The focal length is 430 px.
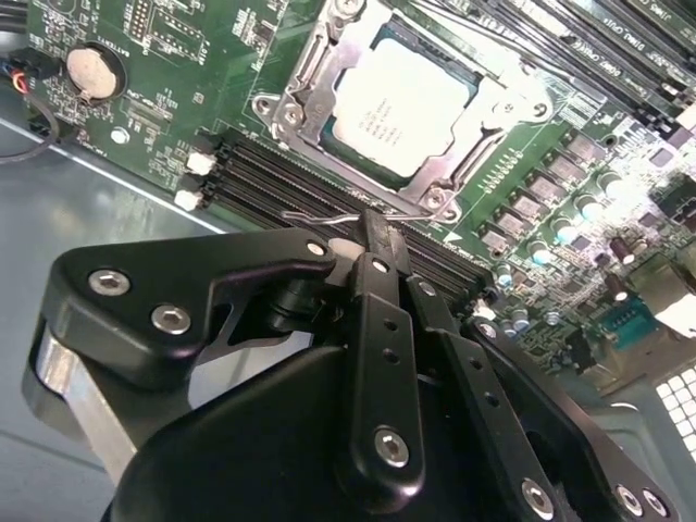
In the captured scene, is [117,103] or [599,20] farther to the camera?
[117,103]

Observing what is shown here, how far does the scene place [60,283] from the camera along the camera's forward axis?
0.07 metres

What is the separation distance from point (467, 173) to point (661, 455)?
146 millimetres

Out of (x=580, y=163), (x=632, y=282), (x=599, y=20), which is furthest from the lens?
(x=632, y=282)

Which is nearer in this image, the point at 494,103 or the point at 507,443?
the point at 507,443

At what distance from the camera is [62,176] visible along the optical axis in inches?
7.36

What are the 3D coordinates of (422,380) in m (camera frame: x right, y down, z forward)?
(0.017, 0.027, 0.095)

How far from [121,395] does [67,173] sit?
0.530 feet

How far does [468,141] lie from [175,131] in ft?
0.42

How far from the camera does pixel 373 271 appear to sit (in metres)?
0.12

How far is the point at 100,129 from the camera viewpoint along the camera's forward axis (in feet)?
0.64

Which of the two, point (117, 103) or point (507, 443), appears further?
point (117, 103)

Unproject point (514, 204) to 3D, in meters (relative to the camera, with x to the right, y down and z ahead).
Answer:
(0.073, -0.023, 0.186)

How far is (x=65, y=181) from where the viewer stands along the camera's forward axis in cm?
18.7

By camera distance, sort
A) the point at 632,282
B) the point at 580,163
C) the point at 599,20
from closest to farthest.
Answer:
the point at 599,20 → the point at 580,163 → the point at 632,282

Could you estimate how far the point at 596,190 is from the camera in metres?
0.18

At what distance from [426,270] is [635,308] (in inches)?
4.15

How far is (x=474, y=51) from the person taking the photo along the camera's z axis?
0.16 meters

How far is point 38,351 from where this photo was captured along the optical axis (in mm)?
74

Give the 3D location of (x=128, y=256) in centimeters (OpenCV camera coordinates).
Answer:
(-4.0, 0.0, 7.9)

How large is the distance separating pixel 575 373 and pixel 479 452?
18.5 cm

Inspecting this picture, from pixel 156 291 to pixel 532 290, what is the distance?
0.20m

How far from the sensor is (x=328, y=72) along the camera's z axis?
16.3cm
